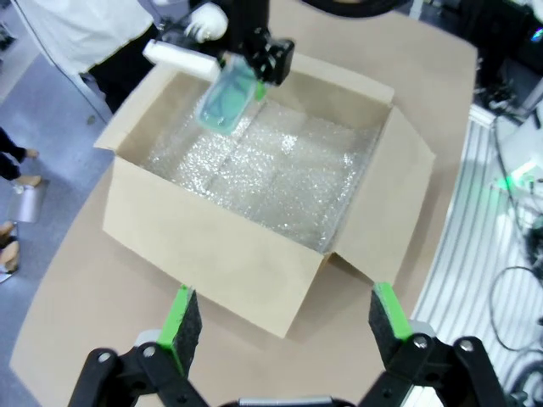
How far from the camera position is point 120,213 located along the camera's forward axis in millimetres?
439

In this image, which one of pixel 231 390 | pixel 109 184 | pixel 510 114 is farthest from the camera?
pixel 510 114

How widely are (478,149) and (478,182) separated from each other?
0.331ft

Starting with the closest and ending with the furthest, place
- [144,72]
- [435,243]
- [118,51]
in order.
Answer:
[435,243] < [118,51] < [144,72]

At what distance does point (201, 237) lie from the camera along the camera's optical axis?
39.8 centimetres

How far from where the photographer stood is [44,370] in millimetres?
403

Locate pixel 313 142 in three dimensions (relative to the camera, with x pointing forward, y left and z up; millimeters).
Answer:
(513, -72, 111)

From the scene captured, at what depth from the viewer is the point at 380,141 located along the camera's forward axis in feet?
1.299

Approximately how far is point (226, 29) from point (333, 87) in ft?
0.790

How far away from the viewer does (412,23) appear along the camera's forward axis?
0.641 m

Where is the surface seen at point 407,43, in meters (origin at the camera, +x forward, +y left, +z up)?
(0.610, -0.325, 0.391)

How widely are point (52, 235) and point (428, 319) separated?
1.904m

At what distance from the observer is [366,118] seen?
47.5 centimetres

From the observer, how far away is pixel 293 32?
0.637m

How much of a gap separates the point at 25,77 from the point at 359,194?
130.14 inches

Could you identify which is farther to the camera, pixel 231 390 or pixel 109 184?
pixel 109 184

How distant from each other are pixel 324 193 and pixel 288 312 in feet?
0.646

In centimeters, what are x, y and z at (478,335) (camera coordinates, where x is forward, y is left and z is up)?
(50.6, -43.6, -26.8)

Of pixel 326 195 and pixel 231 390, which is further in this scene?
pixel 326 195

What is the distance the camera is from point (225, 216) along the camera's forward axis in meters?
0.382

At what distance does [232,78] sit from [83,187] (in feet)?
5.264

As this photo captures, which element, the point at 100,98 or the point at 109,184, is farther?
the point at 100,98

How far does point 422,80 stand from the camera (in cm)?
56.6
